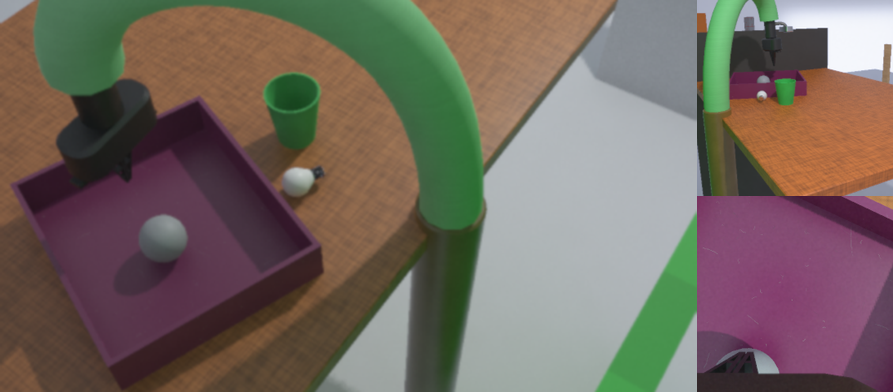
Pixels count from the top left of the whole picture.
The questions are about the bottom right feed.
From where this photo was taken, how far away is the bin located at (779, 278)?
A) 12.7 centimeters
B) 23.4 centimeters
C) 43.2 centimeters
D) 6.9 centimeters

B

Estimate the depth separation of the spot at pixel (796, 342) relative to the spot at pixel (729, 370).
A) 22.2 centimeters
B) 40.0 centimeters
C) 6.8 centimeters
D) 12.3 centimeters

D

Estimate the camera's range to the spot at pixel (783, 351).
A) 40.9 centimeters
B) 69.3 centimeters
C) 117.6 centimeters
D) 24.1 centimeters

D

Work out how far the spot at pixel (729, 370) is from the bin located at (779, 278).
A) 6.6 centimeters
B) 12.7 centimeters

B

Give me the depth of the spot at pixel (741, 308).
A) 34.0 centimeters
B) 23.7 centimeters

B

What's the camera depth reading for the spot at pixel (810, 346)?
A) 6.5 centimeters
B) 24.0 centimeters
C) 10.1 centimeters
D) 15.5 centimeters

B

